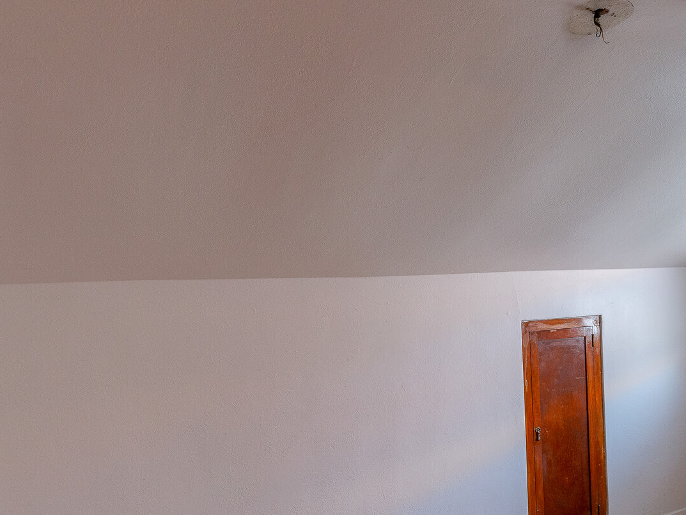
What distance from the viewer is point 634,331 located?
3.55 metres

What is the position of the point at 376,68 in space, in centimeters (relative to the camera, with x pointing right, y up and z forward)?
(11, 54, 192)

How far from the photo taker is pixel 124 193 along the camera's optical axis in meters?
2.23

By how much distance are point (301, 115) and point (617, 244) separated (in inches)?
78.5

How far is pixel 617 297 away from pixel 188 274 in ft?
7.72

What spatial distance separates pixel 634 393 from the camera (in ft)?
11.5

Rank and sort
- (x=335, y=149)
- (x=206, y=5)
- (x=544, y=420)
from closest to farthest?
(x=206, y=5), (x=335, y=149), (x=544, y=420)

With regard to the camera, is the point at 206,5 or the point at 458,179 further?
the point at 458,179

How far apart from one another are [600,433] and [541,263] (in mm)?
1073

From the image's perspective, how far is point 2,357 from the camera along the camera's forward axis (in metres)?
2.49

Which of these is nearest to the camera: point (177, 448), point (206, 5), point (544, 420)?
point (206, 5)

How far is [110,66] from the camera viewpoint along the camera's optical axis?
1.81 metres

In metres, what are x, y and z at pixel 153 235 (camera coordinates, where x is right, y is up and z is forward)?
(-0.64, 0.07, 2.42)

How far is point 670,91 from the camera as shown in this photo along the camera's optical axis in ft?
7.17

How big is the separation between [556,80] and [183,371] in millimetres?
1789

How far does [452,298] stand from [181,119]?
62.7 inches

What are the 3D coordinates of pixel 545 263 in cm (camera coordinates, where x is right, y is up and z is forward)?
(106, -3, 322)

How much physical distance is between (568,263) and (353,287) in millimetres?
1216

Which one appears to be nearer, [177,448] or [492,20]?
[492,20]

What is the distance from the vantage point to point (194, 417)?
2670 mm

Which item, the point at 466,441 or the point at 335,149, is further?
the point at 466,441

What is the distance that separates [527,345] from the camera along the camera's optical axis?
3.24 meters

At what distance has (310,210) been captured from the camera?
96.0 inches
